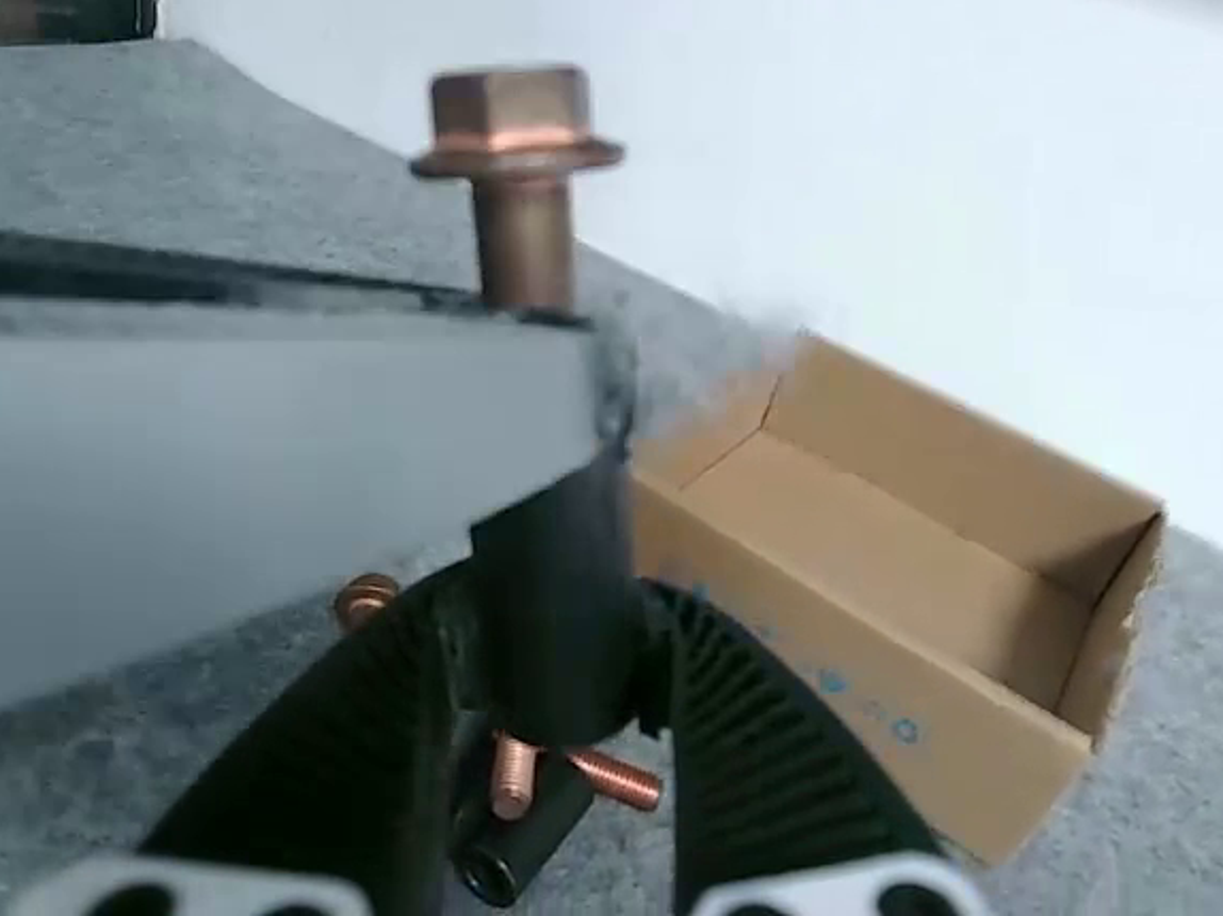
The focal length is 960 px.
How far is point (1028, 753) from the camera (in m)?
0.234
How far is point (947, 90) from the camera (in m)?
0.429
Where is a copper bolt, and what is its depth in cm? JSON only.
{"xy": [616, 778], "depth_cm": 24.7}
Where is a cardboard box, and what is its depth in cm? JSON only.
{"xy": [934, 565], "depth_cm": 36.1}
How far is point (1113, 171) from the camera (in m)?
0.405
